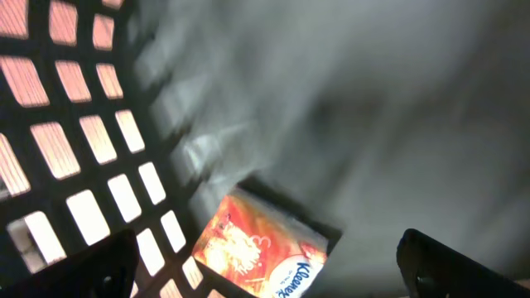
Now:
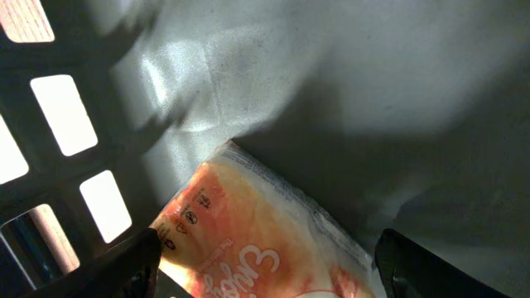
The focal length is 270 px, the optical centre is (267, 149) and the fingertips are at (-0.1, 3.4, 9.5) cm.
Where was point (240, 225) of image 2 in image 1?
[247, 225]
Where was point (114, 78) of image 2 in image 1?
[170, 160]
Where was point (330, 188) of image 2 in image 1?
[296, 203]
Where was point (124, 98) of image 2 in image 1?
[176, 170]
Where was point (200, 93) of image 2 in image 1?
[217, 162]
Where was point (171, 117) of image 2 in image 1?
[202, 176]
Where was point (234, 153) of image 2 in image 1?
[240, 190]
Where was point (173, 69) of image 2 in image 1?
[201, 150]
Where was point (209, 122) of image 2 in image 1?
[224, 176]
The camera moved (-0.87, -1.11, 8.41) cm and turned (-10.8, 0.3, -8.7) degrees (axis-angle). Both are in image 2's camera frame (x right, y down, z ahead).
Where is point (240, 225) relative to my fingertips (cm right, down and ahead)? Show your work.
Same point in image 1: (247, 225)
Lens distortion: small
Without the rotation = (247, 225) rotated by (10.8, -0.3, 8.7) degrees = (239, 169)
Parallax in y = 169 - 225 = -56 px
Pixels from centre = 169 - 149 = 20 px
Depth = (focal length * move down - pixels from centre * move ahead) / parallax = (270 * (-1.11) - 20 * 8.41) / (-56) = (-299.7 - 168.2) / (-56) = -467.9 / (-56) = 8.4 cm
Right of the camera = (x - centre x) * depth / focal length = (240 - 267) * 8.4 / 270 = -0.8 cm
Down from the camera = (y - centre y) * depth / focal length = (225 - 149) * 8.4 / 270 = 2.4 cm
From the fingertips = (right, down, depth) - fingertips = (-0.8, 2.4, 8.4) - (-0.1, 3.4, 9.5) = (-0.7, -1.0, -1.1) cm
Would the fingertips close on that exact spot? maybe
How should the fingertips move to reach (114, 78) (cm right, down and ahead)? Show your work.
Same point in image 1: (170, 160)
Lens distortion: small
Without the rotation = (170, 160) rotated by (10.8, -0.3, 8.7) degrees = (170, 94)
Parallax in x = 170 - 114 = 56 px
Pixels from centre = 170 - 267 = -97 px
Depth = (focal length * move right - pixels from centre * move ahead) / parallax = (270 * (-0.87) - (-97) * 8.41) / 56 = (-234.9 - (-815.77)) / 56 = 580.87 / 56 = 10.4 cm
Right of the camera = (x - centre x) * depth / focal length = (114 - 267) * 10.4 / 270 = -5.9 cm
Down from the camera = (y - centre y) * depth / focal length = (78 - 149) * 10.4 / 270 = -2.7 cm
From the fingertips = (right, down, depth) - fingertips = (-5.9, -2.7, 10.4) - (-0.1, 3.4, 9.5) = (-5.8, -6.1, 0.9) cm
Would the fingertips close on that exact spot? no
